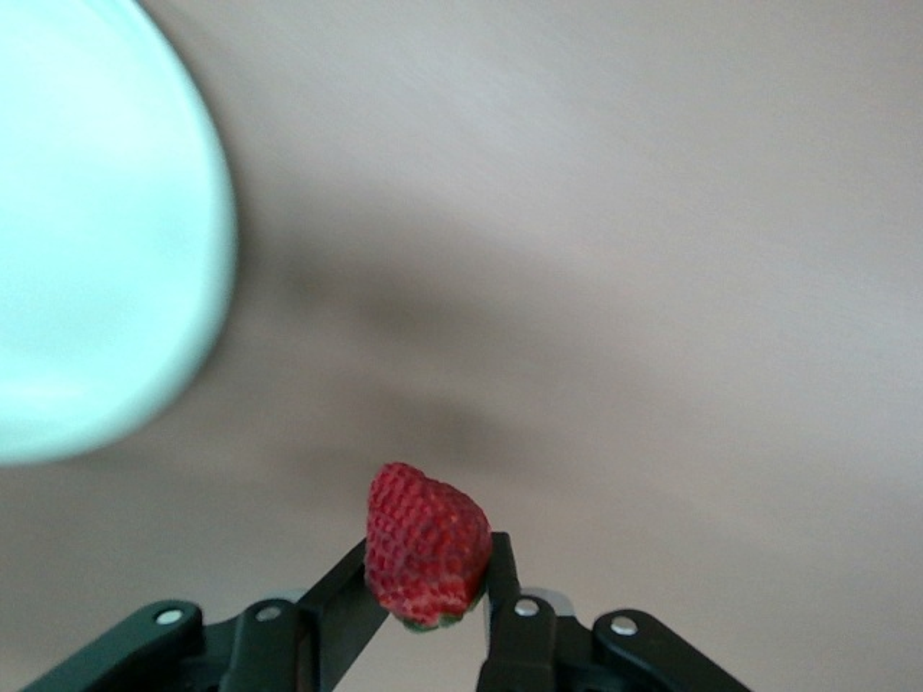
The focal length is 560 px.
Prompt: how wide the strawberry is?
Response: ~1.2 inches

Prompt: distance from camera to the strawberry?
Response: ~5.0 inches

